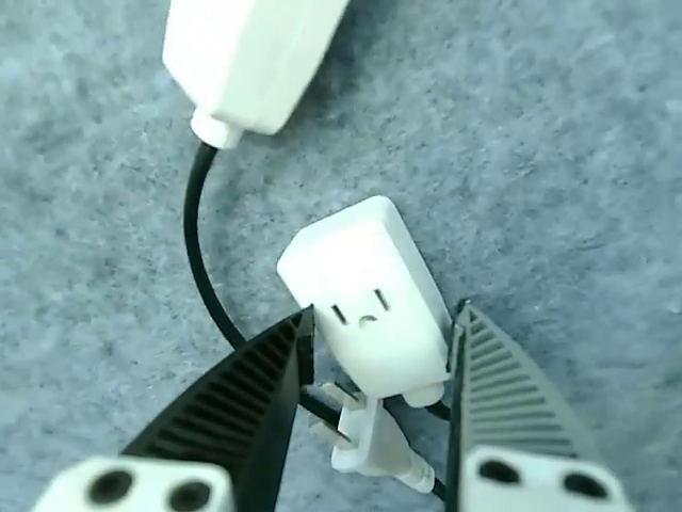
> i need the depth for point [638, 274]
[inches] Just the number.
4.6
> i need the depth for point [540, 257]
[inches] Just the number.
4.6
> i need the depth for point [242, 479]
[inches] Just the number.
3.2
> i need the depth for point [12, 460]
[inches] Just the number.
7.0
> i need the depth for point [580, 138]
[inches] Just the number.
4.0
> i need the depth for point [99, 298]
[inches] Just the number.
5.3
